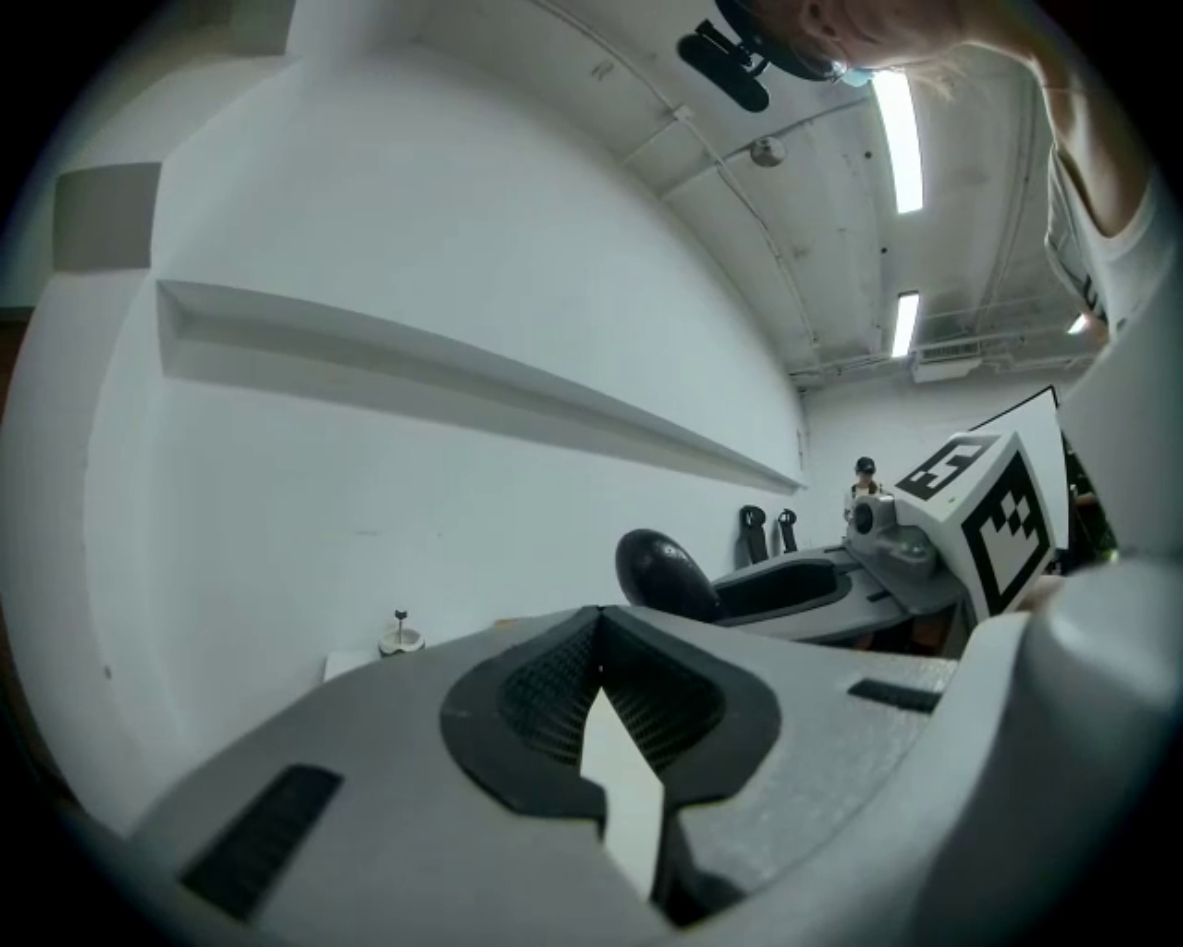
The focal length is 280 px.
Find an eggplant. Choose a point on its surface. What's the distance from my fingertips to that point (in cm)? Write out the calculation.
Where the fingertips would meet: at (613, 598), depth ≈ 11.0 cm
Eggplant: at (664, 570), depth ≈ 13.5 cm
Forward = object depth - fingertip depth = 13.5 - 11.0 = 2.5 cm
Right of the fingertips ≈ 2.8 cm
Down from the fingertips ≈ -0.2 cm
Distance = √(forward² + right² + down²) = √(2.5² + 2.8² + (-0.2)²) = 3.8 cm
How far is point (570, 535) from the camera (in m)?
0.949
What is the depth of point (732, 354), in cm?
186.9
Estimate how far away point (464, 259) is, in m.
0.602
